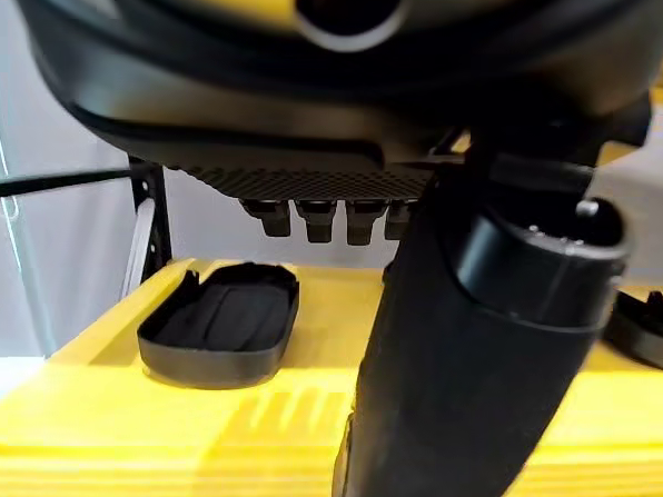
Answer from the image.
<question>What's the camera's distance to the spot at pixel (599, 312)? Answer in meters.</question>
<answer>About 0.065 m from the camera.</answer>
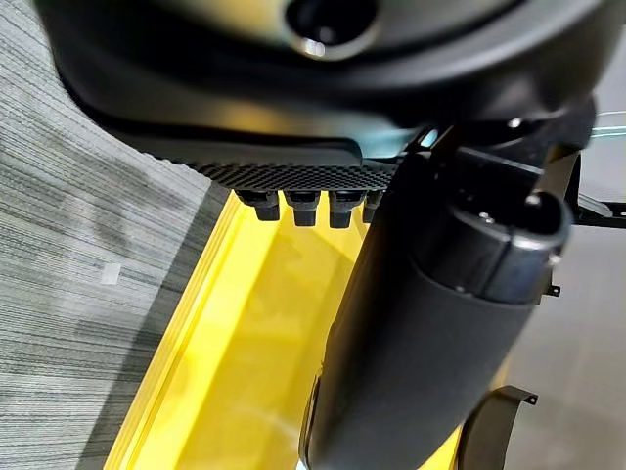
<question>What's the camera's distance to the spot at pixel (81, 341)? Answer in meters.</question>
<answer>About 0.537 m from the camera.</answer>
